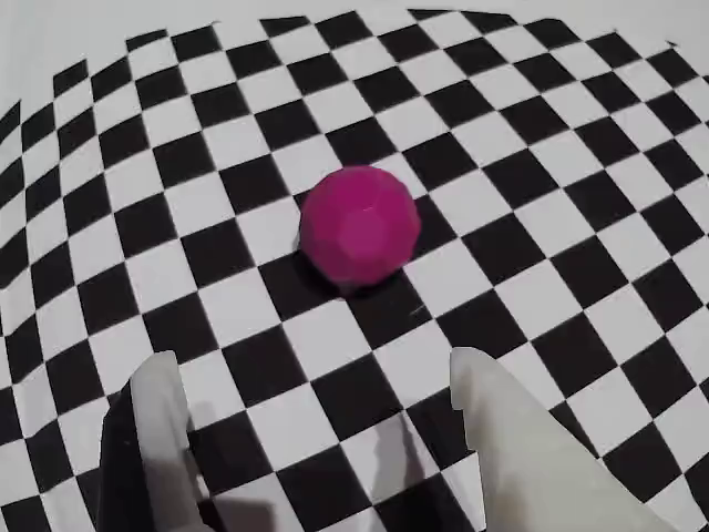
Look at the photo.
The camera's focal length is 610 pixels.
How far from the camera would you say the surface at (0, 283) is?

18.2 cm.

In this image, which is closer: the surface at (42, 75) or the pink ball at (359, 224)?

The pink ball at (359, 224).

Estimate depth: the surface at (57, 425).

15.4 cm.

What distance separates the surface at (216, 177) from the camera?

19.8 cm.

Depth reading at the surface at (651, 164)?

20.2 cm.

